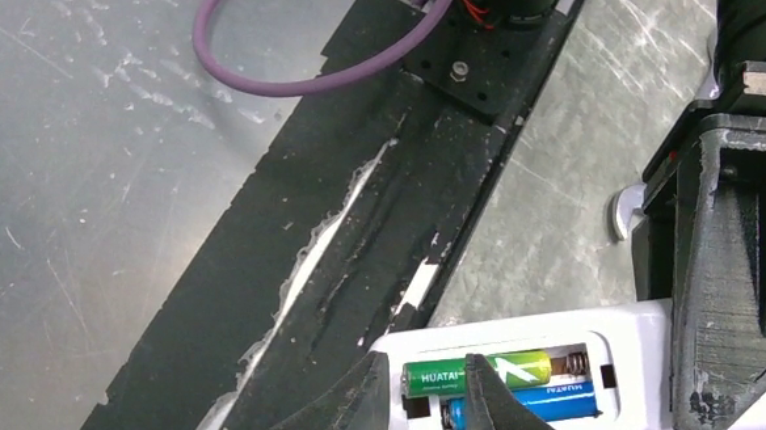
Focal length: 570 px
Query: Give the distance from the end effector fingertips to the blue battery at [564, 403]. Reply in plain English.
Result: 1.7 inches in a straight line.
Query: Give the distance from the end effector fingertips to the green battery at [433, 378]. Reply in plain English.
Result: 0.5 inches in a straight line.
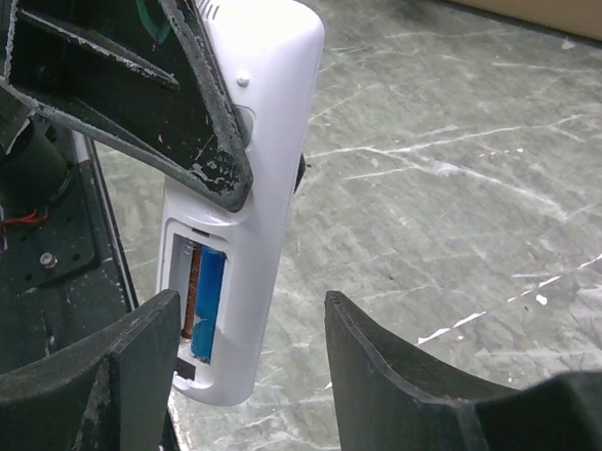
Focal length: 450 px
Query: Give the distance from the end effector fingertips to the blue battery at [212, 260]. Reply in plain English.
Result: 0.7 inches in a straight line.
